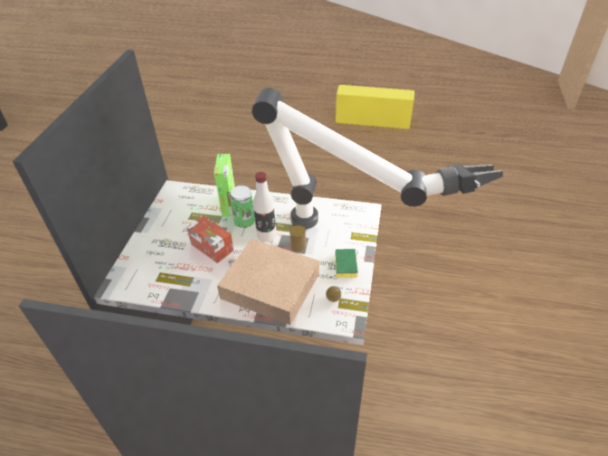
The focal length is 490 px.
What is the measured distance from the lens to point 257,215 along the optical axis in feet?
4.631

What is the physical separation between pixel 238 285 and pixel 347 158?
435mm

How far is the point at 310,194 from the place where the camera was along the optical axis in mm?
1415

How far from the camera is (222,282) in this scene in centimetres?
129.3

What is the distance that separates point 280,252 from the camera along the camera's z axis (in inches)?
53.81

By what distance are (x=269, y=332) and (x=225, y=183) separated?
0.832 meters

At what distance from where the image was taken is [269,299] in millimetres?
1252

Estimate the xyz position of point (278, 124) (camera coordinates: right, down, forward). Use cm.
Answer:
(-6.7, -27.2, 129.1)

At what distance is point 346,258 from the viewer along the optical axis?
1.393 m

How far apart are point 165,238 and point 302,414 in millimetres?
672

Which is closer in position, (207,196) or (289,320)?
(289,320)

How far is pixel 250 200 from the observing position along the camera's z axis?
1.461 metres

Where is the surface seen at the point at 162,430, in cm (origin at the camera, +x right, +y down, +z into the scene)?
(-40.8, 58.2, 141.9)

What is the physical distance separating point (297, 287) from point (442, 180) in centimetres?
46.4

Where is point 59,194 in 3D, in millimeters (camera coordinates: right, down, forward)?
(-569, -79, 1146)

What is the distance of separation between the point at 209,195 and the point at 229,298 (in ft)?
1.509

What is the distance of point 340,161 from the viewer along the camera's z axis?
9.568 ft

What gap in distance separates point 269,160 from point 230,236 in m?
1.586

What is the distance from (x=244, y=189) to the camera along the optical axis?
57.77 inches
